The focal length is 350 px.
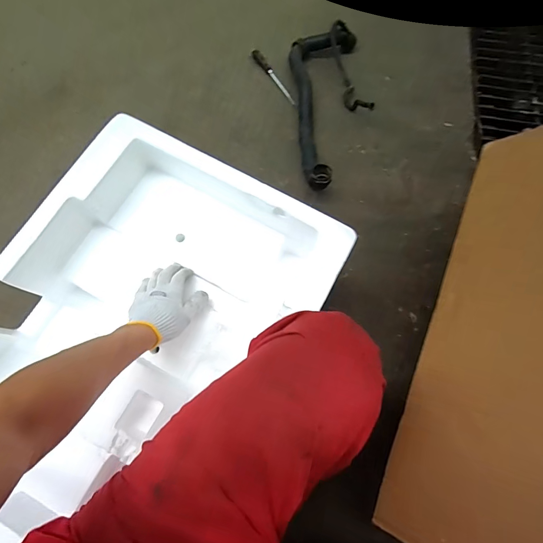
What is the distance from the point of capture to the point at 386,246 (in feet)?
2.91

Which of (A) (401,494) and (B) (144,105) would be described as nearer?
(A) (401,494)

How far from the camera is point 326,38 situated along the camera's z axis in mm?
1069

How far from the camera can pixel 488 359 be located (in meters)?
0.47

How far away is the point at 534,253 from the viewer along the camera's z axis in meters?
0.52

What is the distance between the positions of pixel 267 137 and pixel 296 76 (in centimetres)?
20.2

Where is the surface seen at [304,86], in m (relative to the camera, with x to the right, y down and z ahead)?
(0.097, -0.544, 1.023)

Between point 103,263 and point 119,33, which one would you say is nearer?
point 103,263

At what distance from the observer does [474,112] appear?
1055mm

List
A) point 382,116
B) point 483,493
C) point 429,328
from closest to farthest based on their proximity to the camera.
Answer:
point 483,493 → point 429,328 → point 382,116

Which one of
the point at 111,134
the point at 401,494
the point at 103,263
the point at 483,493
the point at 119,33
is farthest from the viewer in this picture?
the point at 119,33

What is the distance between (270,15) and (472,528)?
151.8 cm

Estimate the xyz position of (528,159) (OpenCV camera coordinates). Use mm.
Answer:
(459, -200, 620)

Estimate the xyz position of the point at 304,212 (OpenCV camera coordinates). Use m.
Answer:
(0.061, -0.111, 0.650)

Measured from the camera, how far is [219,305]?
27.85 inches

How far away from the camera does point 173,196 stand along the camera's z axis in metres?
0.81

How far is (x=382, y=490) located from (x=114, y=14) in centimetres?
165.4

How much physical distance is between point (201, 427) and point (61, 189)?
555 millimetres

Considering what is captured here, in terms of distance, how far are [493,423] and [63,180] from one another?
31.01 inches

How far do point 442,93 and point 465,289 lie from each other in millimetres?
799

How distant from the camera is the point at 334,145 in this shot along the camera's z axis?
1002 millimetres

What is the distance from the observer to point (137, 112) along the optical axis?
1040mm

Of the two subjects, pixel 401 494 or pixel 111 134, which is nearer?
pixel 401 494
